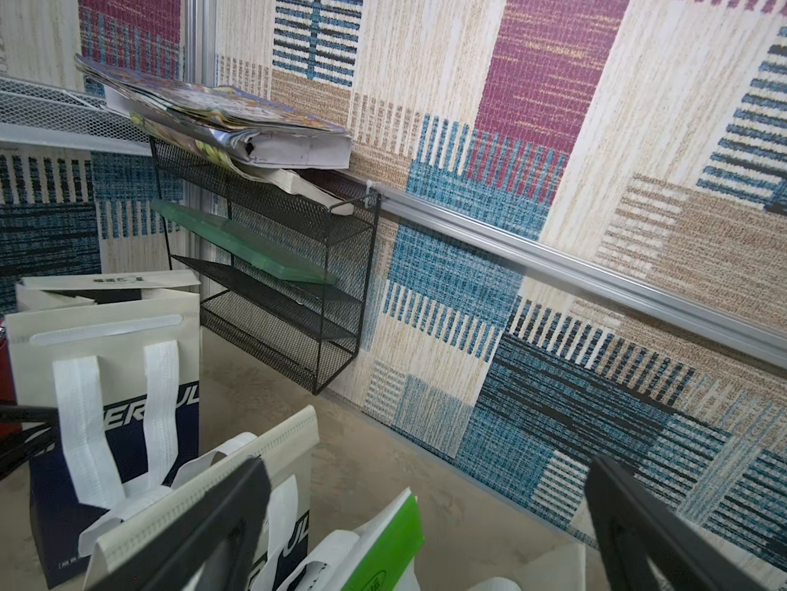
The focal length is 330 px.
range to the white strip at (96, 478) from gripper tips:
35.3 centimetres
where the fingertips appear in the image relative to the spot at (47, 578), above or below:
above
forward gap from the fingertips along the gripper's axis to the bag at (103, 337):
16.4 centimetres
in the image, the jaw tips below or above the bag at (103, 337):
below
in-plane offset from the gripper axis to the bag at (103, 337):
26.9 centimetres to the left / 6.5 centimetres down
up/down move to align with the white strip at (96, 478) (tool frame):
17.1 centimetres down
